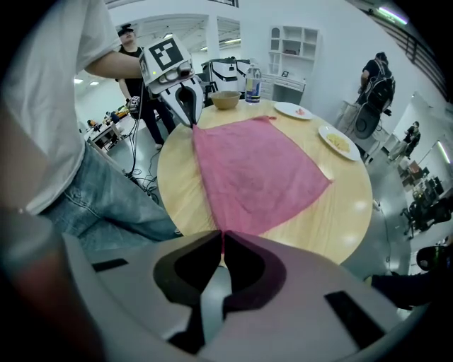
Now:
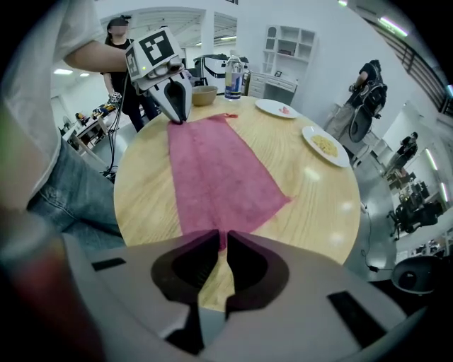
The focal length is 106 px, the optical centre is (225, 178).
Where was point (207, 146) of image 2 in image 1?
[241, 145]
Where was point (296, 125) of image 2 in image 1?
[312, 125]
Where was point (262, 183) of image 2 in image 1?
[293, 174]
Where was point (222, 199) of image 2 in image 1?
[264, 187]
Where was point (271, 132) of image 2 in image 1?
[292, 133]
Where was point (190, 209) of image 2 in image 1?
[239, 196]
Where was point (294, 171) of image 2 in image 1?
[316, 165]
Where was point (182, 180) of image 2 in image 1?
[227, 173]
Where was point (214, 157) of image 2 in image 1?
[250, 154]
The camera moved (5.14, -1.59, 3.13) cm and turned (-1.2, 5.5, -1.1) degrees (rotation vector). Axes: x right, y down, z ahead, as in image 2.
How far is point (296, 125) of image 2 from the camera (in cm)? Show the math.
Match in image 1: (312, 125)
Lens distortion: too large to triangulate
Depth by eye ≈ 26.5 cm
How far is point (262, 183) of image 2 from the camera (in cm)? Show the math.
Match in image 1: (293, 174)
Lens distortion: too large to triangulate
Depth by eye ≈ 15.6 cm
